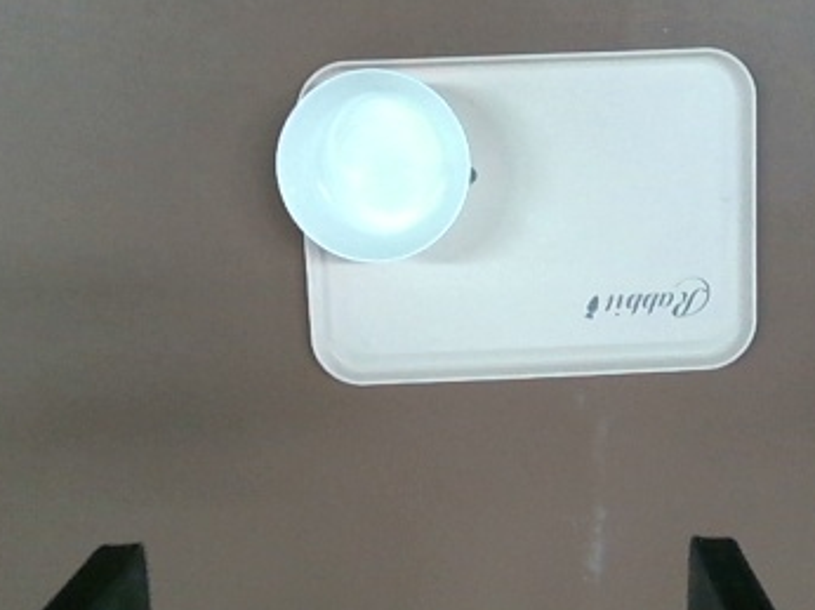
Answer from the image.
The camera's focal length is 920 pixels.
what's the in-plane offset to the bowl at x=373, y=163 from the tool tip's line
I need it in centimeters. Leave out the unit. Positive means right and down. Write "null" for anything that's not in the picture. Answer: [-6.1, -5.6]
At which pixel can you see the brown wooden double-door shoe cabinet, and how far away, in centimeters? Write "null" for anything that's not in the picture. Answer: null
